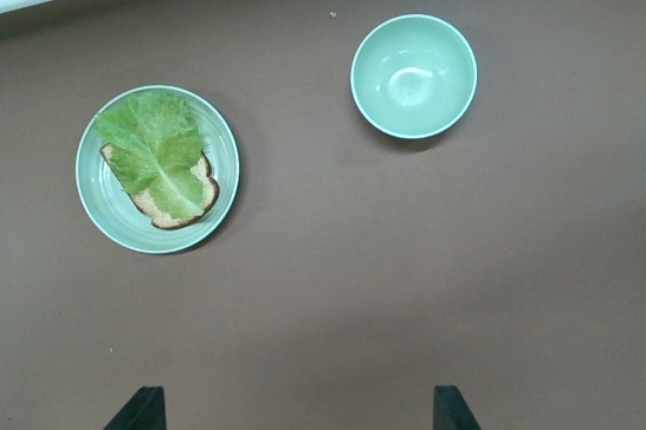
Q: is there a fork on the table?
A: no, there isn't one
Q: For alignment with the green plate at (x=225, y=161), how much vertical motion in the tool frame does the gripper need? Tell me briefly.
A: A correction of 103 mm up.
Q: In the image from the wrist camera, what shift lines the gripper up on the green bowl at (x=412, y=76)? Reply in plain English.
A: 106 mm to the right and 201 mm up, then it's aligned.
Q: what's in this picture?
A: a slice of bread topped with a lettuce leaf sits on a light green plate, with an empty matching bowl nearby on a brownish-grey surface and two dark gripper tips at the bottom edge.
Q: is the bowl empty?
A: yes, there's nothing in the bowl.
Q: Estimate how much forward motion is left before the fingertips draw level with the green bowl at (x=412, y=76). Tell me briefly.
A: About 388 mm, forward only.
